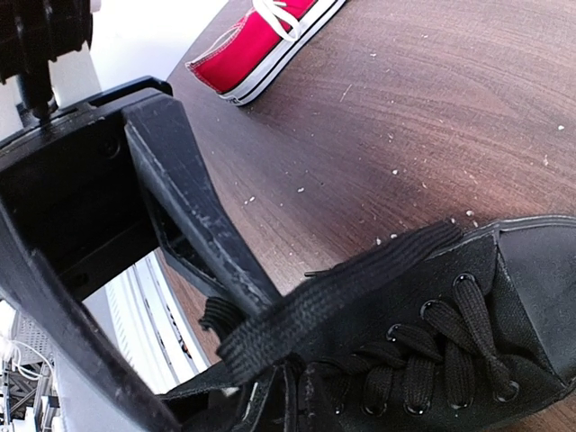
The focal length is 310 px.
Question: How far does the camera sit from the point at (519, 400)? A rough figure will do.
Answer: Roughly 7 cm.

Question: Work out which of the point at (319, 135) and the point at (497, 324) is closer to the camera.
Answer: The point at (497, 324), I think.

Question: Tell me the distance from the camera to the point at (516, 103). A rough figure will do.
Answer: The camera is 14 cm from the point at (516, 103).

